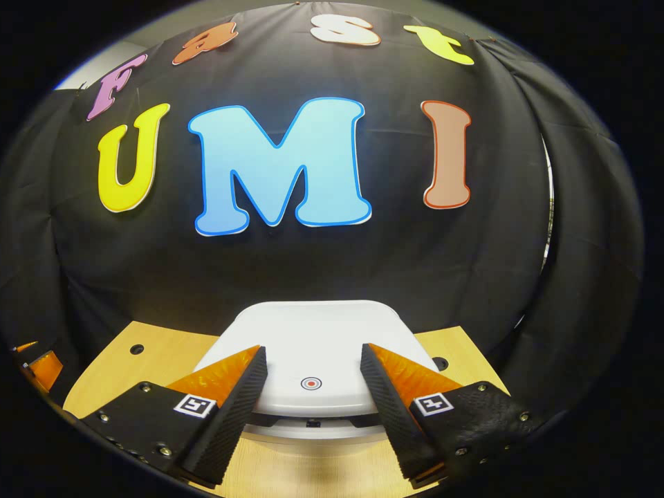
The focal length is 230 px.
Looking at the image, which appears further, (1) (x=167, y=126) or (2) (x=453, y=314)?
(2) (x=453, y=314)

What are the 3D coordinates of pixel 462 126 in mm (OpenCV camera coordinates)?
(313, -322, 371)

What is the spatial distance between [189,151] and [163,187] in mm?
108

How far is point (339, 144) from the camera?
1.196 feet

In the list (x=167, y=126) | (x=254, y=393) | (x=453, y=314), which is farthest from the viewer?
(x=453, y=314)

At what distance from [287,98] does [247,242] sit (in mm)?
346

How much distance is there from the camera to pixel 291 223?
1.352ft

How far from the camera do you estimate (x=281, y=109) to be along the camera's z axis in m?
0.34

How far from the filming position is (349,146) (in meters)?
0.37

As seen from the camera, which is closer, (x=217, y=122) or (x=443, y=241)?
(x=217, y=122)

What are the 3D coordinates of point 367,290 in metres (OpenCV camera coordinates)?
(0.083, 0.106, 0.495)

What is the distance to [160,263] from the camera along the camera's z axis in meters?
0.42

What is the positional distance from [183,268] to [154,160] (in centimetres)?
29.9

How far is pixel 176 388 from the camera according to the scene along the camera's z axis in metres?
0.06

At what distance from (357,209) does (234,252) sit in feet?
0.87

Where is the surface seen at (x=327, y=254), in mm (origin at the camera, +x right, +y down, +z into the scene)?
(-9, 14, 447)

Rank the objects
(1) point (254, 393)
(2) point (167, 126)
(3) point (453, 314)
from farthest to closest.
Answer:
(3) point (453, 314), (2) point (167, 126), (1) point (254, 393)

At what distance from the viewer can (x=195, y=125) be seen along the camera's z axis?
318 millimetres

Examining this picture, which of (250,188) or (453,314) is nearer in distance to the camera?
(250,188)

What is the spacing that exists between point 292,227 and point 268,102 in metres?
0.30

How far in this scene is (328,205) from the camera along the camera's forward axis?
40.1 cm

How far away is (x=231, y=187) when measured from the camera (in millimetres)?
370

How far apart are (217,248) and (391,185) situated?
15.15 inches
